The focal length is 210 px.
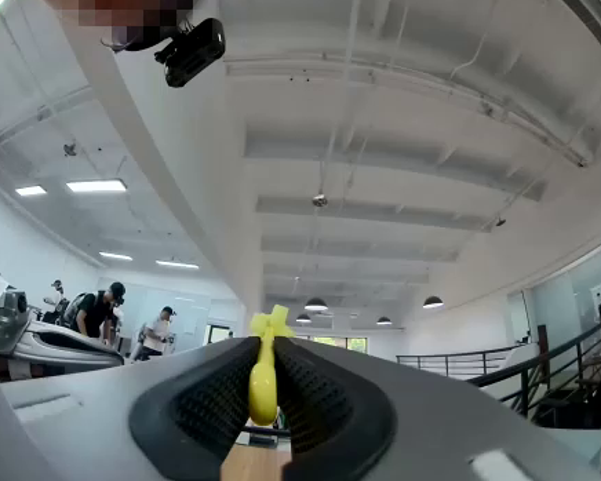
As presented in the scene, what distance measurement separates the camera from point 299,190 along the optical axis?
3.732 metres

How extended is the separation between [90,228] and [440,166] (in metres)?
8.954

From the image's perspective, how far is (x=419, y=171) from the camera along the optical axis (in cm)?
285.2

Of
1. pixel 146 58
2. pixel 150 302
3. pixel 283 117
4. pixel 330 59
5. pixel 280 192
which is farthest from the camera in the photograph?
pixel 150 302

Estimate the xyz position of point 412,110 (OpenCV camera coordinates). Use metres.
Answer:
(1.411, -1.537, 2.192)

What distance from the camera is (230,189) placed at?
2.460 meters

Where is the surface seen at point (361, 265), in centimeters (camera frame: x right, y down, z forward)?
(178.2, 71.9, 604.6)

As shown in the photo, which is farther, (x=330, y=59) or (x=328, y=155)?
(x=328, y=155)

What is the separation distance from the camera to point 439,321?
5.749 m

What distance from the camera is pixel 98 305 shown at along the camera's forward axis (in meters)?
1.687

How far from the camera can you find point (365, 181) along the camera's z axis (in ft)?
11.234

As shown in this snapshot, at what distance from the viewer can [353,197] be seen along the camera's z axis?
151.04 inches

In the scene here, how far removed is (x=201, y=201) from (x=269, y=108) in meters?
1.449

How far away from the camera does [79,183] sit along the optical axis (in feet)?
6.532

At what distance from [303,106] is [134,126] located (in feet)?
6.369

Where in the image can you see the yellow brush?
(263, 382)

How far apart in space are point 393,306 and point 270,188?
6.608m

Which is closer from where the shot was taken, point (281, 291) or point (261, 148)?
point (261, 148)
